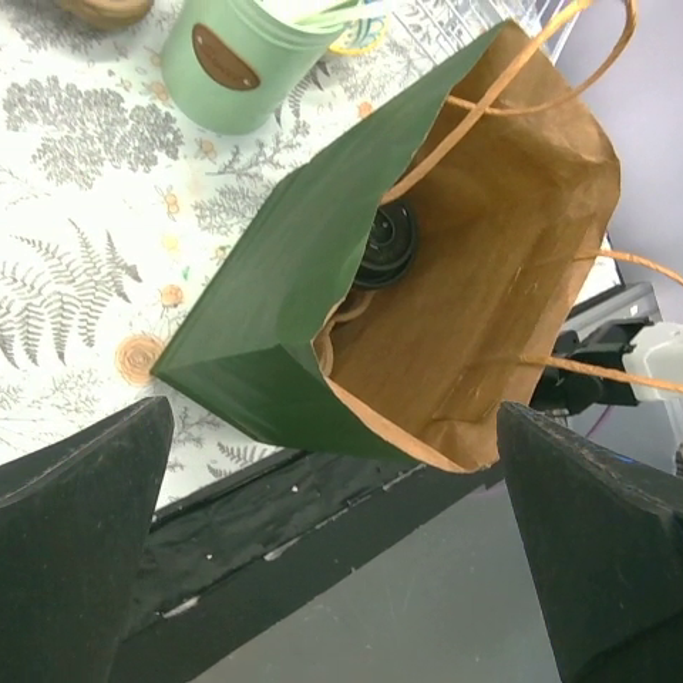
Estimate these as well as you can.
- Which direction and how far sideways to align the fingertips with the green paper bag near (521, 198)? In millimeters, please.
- Right by 123 mm
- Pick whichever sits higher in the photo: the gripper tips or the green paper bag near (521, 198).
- The green paper bag near (521, 198)
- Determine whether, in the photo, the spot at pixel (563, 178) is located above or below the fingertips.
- Above
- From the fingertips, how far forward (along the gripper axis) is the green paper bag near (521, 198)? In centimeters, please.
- ~23.3 cm
